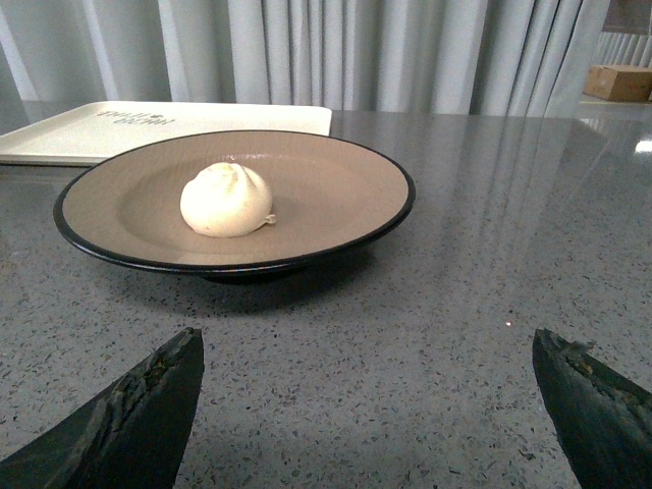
What gripper opening do I need for the bun at (226, 201)?
Answer:
0.055 m
Which one is less deep in the scene, the tray at (62, 137) or the plate at (336, 187)?
Answer:
the plate
The bun at (226, 201) is how far from the camera?
Answer:
0.235 m
